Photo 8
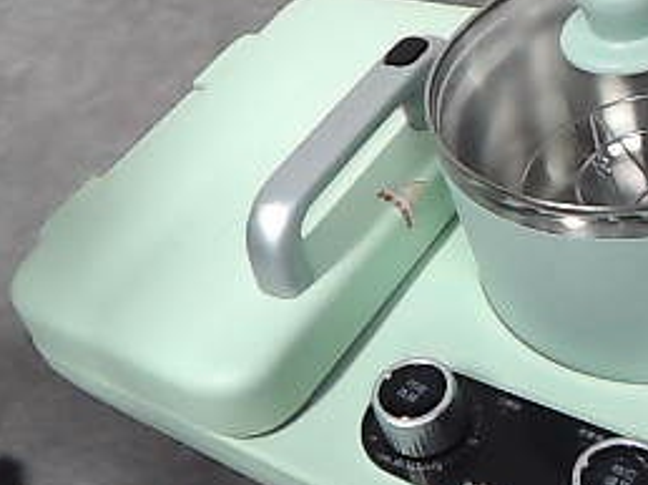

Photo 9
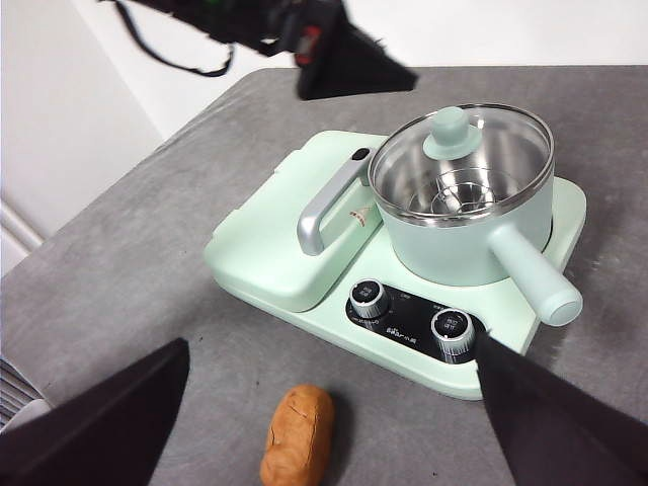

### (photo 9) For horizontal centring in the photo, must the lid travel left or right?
Left.

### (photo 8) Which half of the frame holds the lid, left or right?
Right.

